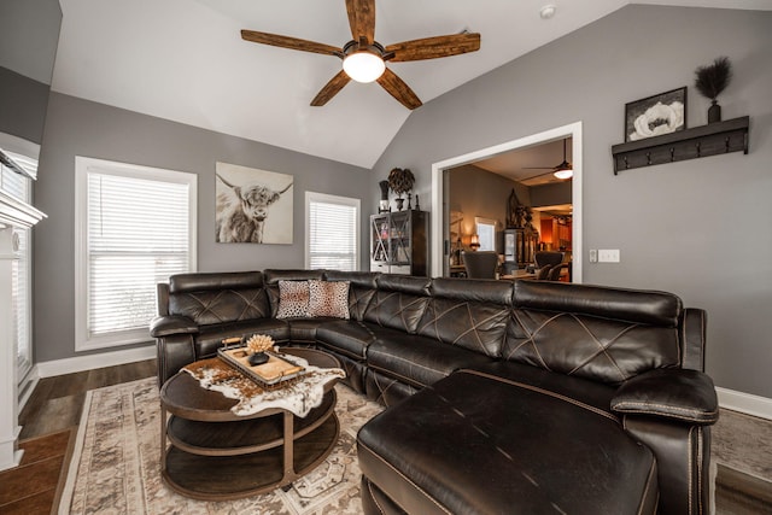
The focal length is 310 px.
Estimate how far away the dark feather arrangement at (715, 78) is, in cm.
233.2
